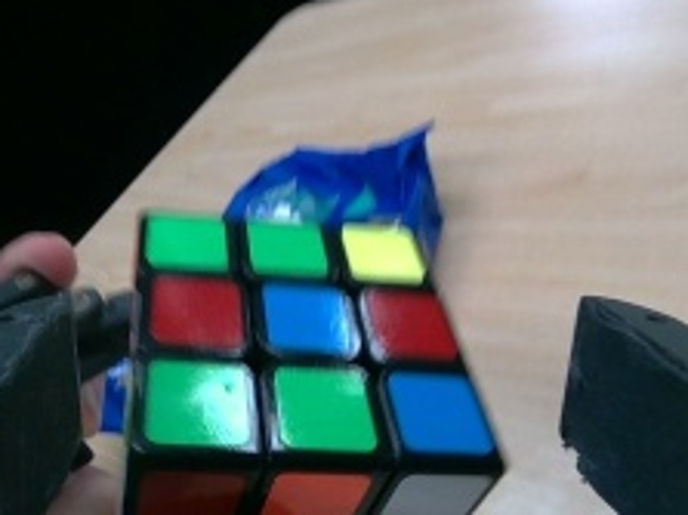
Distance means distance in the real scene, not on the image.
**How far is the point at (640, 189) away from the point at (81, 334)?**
24.2 centimeters

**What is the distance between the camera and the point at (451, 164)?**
37.2 centimeters

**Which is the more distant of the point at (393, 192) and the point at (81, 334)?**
the point at (393, 192)

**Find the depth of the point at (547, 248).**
29.8 centimeters

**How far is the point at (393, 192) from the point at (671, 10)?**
18.7 centimeters

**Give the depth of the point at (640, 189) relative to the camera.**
29.9 centimeters

